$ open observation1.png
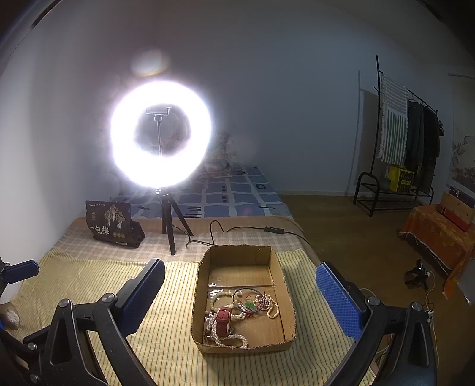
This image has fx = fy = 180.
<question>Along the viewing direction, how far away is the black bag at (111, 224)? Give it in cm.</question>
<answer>49.8</answer>
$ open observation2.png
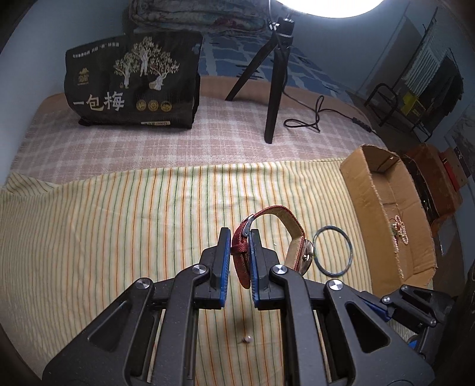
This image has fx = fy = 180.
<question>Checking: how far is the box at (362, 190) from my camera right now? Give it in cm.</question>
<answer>22.9</answer>
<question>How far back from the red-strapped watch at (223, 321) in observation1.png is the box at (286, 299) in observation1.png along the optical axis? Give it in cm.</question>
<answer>5.6</answer>
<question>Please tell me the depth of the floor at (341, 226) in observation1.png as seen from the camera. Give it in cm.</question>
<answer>134.3</answer>
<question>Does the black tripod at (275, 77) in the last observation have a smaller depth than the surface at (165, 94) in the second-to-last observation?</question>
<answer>Yes</answer>
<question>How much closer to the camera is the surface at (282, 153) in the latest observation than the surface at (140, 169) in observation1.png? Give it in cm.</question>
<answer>16.3</answer>
